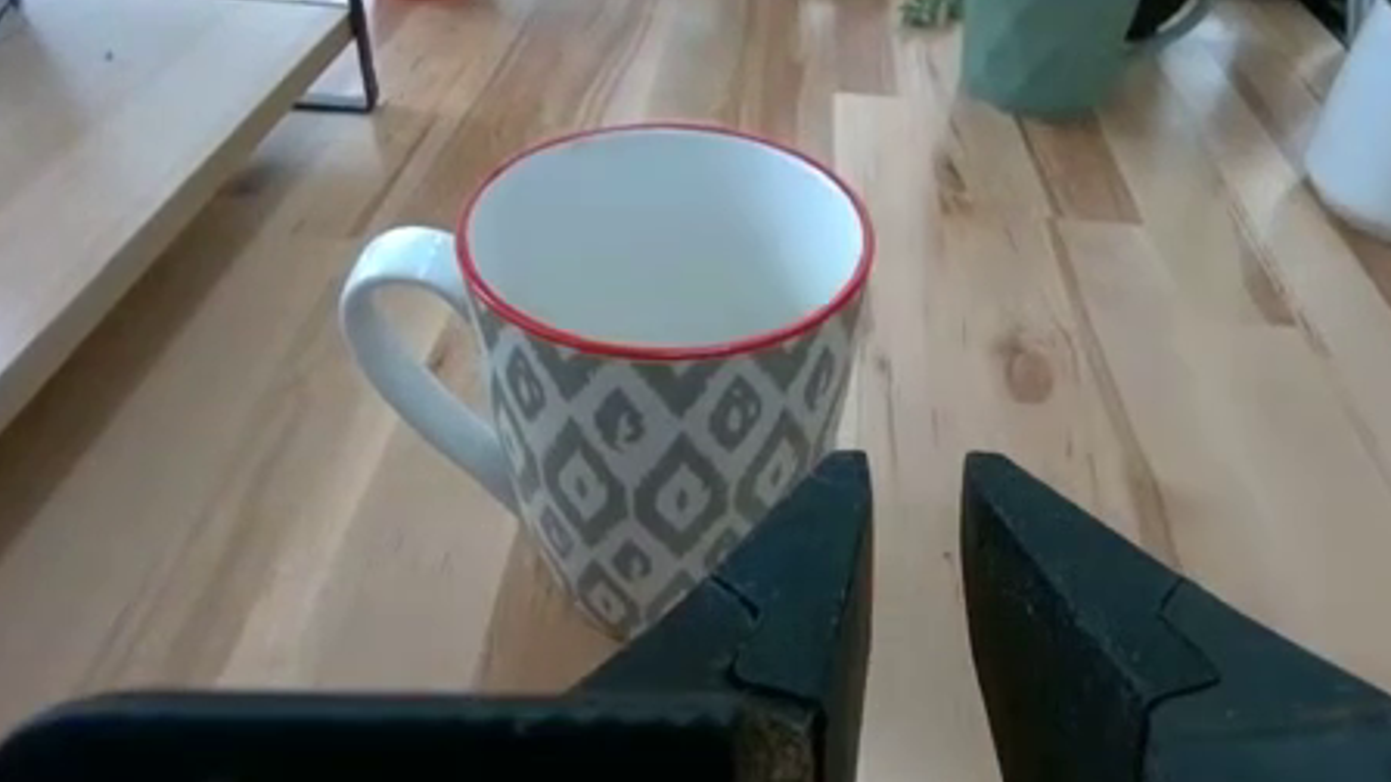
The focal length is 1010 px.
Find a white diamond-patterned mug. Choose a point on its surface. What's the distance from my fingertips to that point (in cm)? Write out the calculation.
Where the fingertips would meet: pixel (929, 501), depth ≈ 11.0 cm
White diamond-patterned mug: pixel (653, 259), depth ≈ 24.1 cm
Forward = object depth − fingertip depth = 24.1 − 11.0 = 13.1 cm
Right of the fingertips ≈ -5.4 cm
Down from the fingertips ≈ -3.5 cm
Distance = √(forward² + right² + down²) = √(13.1² + (-5.4)² + (-3.5)²) = 14.6 cm
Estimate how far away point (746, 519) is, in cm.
21.4
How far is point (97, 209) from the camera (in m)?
0.292
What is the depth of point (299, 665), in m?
0.234
